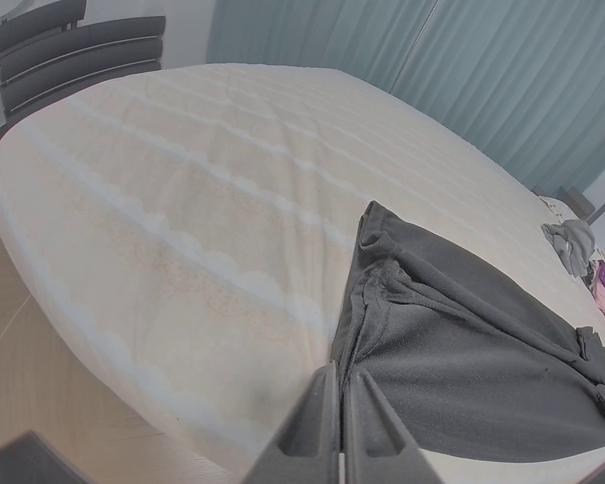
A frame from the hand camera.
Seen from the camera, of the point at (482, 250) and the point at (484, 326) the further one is the point at (482, 250).
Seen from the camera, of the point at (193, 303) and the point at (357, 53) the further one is the point at (357, 53).
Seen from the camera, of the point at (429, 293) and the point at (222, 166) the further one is the point at (222, 166).
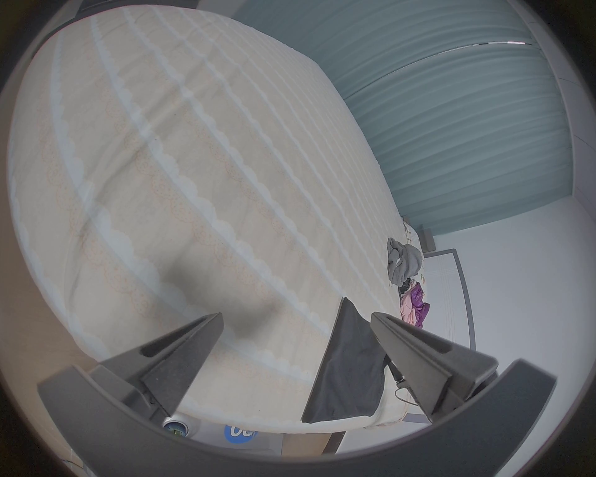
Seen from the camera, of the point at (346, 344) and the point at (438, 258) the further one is the point at (438, 258).
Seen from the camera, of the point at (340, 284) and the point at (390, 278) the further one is the point at (390, 278).
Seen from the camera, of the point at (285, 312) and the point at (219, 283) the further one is the point at (285, 312).
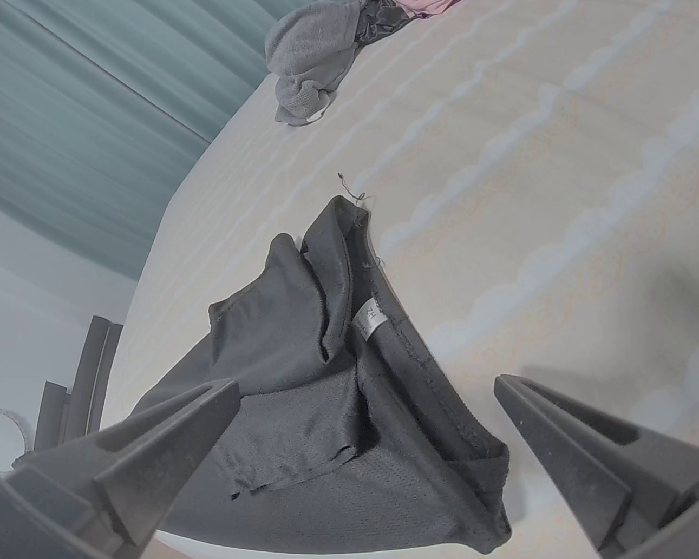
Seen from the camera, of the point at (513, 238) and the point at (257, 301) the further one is the point at (257, 301).
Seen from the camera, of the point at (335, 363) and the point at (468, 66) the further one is the point at (468, 66).
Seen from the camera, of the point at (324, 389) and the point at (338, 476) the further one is the point at (324, 389).
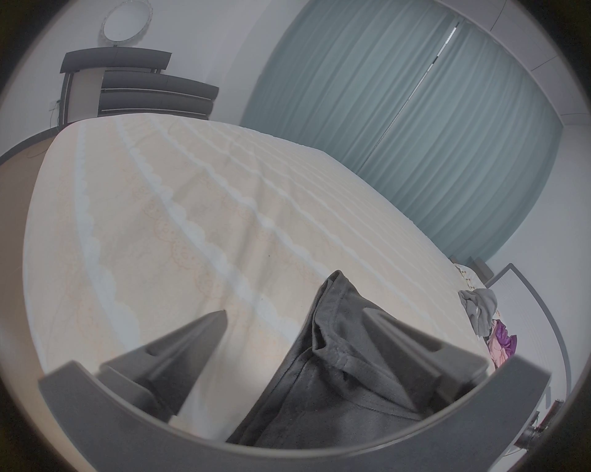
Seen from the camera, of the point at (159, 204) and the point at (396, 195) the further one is the point at (396, 195).
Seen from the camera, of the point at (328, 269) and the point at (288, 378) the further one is the point at (328, 269).
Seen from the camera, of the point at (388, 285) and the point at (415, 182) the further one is the point at (415, 182).
